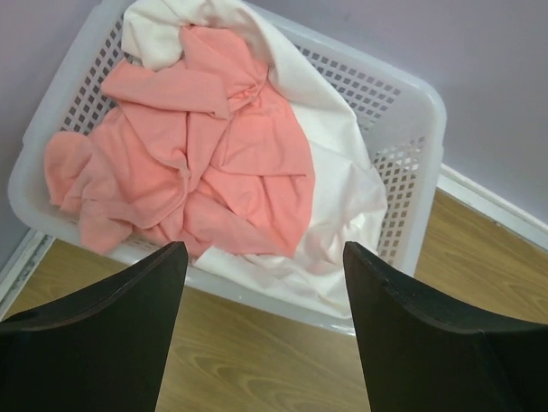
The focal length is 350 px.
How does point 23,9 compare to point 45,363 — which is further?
point 23,9

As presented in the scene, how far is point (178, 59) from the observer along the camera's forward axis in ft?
1.167

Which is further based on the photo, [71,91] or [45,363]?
[71,91]

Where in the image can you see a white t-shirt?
(335, 188)

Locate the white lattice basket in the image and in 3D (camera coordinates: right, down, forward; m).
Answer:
(412, 120), at (0.148, -0.092, 0.376)

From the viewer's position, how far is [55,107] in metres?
0.297

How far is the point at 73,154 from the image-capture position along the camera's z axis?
0.297m

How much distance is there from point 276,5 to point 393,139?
19.0cm

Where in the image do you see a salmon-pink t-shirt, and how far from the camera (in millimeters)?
(199, 156), 348 millimeters

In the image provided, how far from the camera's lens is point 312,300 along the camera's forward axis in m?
0.303

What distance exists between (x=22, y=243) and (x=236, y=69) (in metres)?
0.300

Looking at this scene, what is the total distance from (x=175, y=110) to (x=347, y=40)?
18.6 centimetres

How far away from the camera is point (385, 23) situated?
31.6cm

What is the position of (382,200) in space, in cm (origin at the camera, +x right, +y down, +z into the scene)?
(11.5, -0.6, 37.3)

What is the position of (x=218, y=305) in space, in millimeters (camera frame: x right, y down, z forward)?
(-62, 111, 393)

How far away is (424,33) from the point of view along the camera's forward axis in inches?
12.06

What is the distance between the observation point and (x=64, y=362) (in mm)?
67

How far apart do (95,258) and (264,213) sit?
188mm

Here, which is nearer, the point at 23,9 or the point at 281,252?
the point at 23,9

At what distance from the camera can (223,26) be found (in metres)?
0.344
